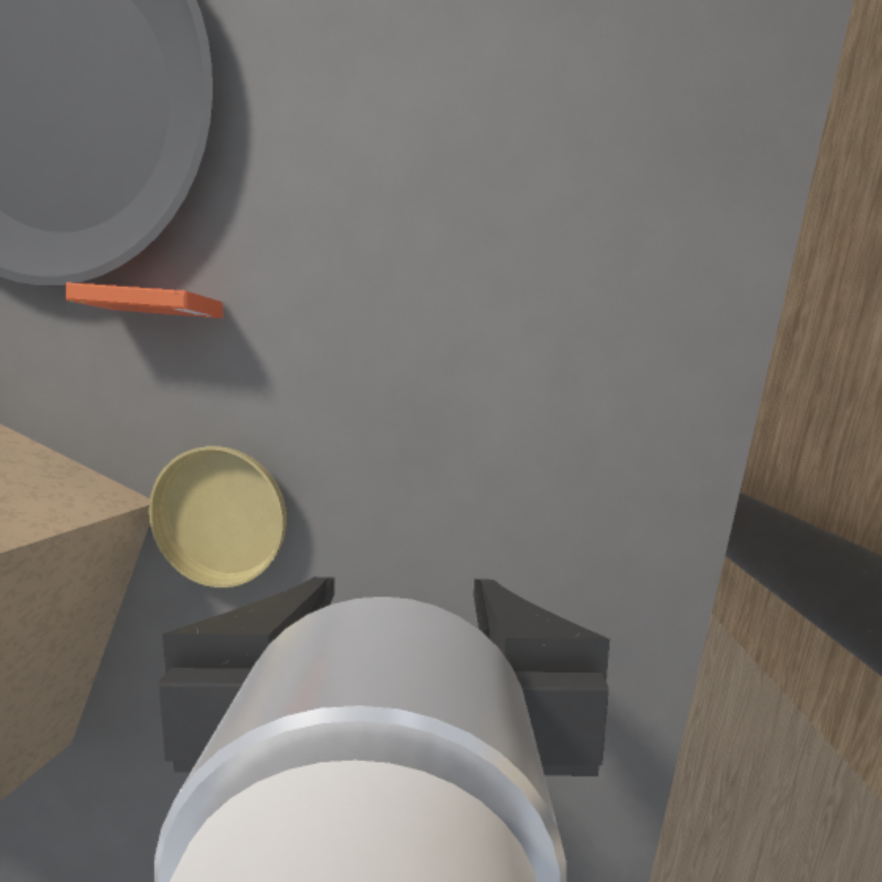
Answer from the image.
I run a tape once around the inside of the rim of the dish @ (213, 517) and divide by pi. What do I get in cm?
5.8
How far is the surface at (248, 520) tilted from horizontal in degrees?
0
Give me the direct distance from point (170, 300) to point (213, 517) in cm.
9.1
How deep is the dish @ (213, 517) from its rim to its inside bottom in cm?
0.8
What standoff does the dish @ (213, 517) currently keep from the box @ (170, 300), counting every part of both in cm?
5.3
